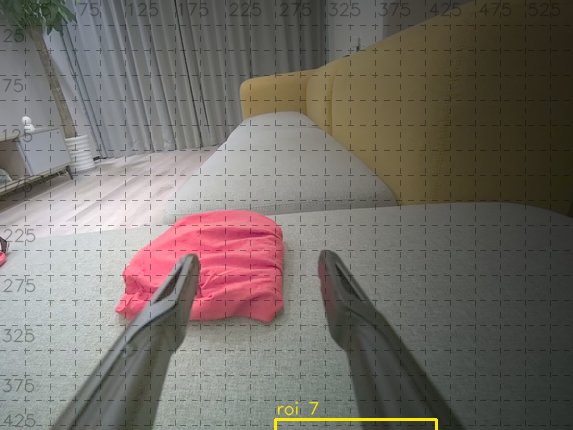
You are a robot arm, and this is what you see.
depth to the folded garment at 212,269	10 in
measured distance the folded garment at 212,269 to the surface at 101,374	8 in
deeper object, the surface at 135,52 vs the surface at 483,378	the surface at 135,52
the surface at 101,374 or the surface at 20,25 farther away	the surface at 20,25
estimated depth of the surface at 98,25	127 in
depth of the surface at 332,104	62 in
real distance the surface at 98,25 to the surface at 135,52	19 in
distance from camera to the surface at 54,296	12 in
